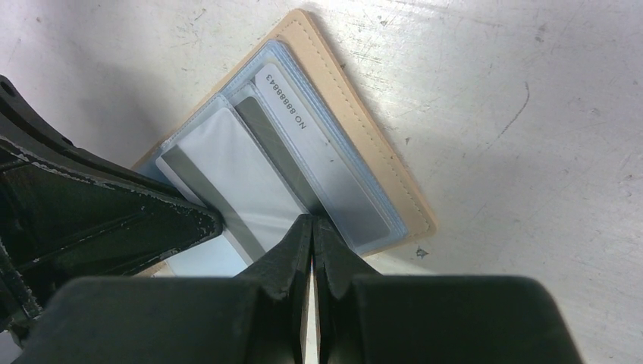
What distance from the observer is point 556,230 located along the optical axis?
0.398 feet

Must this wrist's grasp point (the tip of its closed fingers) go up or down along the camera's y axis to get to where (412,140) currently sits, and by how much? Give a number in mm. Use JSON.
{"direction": "up", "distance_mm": 34}

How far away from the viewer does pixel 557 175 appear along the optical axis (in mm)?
114

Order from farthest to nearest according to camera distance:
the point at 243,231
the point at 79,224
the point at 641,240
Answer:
the point at 243,231
the point at 79,224
the point at 641,240

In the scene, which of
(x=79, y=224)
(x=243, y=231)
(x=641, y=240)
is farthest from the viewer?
(x=243, y=231)

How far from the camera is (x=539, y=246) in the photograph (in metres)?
0.13

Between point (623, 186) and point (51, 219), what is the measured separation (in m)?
0.22

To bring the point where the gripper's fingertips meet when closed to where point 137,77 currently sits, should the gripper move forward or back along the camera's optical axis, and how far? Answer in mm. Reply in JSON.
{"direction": "forward", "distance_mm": 23}

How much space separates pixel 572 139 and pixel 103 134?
0.776 ft

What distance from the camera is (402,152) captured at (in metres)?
0.13

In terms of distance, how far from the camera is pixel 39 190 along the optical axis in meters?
0.13

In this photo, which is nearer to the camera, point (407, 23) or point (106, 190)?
point (407, 23)

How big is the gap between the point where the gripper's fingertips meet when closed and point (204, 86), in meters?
0.08

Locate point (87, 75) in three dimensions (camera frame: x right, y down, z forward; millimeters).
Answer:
(-133, -61, 187)

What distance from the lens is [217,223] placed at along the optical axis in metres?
0.17

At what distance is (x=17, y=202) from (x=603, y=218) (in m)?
0.22

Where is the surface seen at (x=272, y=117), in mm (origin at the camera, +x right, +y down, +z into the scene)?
(-19, -27, 138)

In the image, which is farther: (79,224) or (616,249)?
(79,224)

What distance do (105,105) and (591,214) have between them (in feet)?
0.79

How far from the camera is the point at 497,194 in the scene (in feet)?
0.41

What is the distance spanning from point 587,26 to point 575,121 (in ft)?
0.09

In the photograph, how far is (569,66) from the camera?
0.10 metres

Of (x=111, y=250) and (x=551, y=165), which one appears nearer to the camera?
(x=551, y=165)

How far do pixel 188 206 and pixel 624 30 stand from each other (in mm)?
176

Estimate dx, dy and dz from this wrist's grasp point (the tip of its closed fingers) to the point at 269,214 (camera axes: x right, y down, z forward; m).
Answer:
(-0.021, -0.002, 0.010)

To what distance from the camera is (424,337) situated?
29mm

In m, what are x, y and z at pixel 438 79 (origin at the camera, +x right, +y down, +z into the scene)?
(0.043, -0.037, 0.117)
